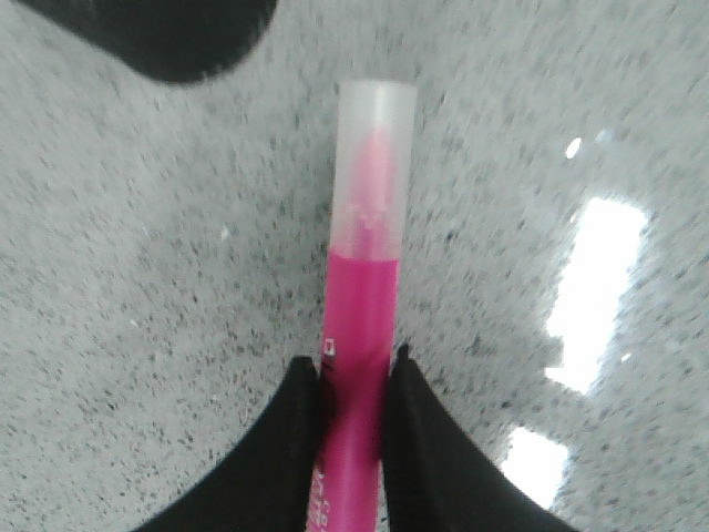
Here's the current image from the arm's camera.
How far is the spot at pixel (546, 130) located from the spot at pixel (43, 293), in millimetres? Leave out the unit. 218
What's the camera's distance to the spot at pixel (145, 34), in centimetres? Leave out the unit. 17.8
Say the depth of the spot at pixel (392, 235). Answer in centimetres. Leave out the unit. 10.7
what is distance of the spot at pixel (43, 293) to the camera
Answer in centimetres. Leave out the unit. 23.8
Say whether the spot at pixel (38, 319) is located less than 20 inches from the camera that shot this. yes
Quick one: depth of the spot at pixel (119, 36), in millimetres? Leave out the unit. 170
